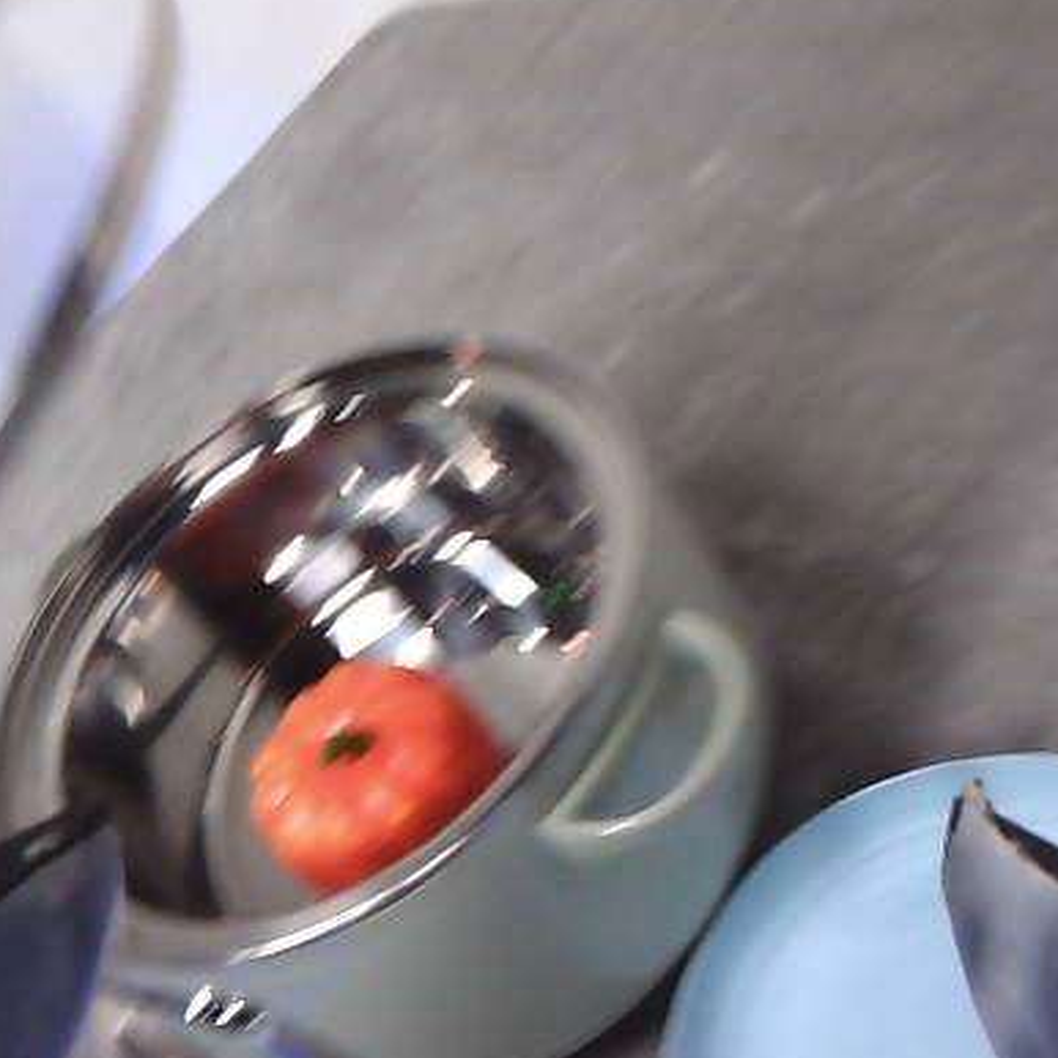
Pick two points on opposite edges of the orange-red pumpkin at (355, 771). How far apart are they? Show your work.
True size: about 7.7 cm
Endpoints: (263, 841), (458, 694)
Apparent size = sqrt((458 - 263)^2 + (841 - 694)^2) = 244 px
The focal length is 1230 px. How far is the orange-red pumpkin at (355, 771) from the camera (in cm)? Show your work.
Depth = focal length * true size / apparent size = 1230 * 7.7 / 244 = 38.8 cm
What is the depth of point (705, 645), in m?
0.330
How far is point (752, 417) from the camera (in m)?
0.544
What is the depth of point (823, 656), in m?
0.455
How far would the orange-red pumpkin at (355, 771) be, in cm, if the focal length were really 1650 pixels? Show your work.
Depth = focal length * true size / apparent size = 1650 * 7.7 / 244 = 52.1 cm
